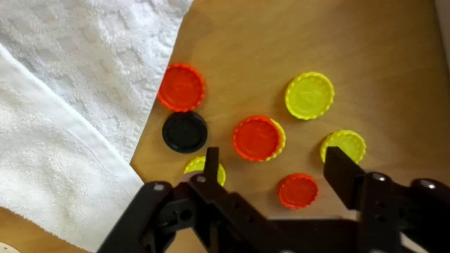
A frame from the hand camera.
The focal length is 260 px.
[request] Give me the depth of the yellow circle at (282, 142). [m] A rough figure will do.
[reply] 0.18 metres.
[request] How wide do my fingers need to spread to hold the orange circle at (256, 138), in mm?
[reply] 33 millimetres.
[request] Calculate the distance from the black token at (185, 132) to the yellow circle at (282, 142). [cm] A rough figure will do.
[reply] 7 centimetres.
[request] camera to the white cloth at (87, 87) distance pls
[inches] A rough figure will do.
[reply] 6 inches.
